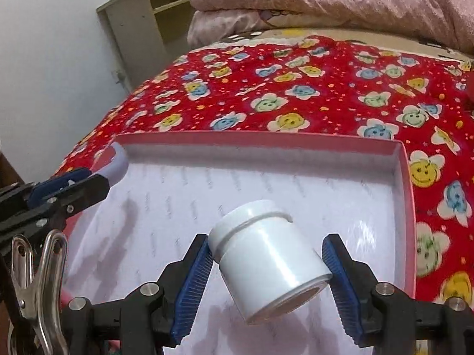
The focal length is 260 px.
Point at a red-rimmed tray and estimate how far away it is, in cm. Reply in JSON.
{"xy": [404, 210], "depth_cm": 15.0}
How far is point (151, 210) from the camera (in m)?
0.212
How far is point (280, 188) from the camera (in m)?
0.201
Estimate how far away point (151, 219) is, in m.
0.206
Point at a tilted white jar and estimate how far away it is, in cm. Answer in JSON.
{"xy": [269, 261], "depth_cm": 9.1}
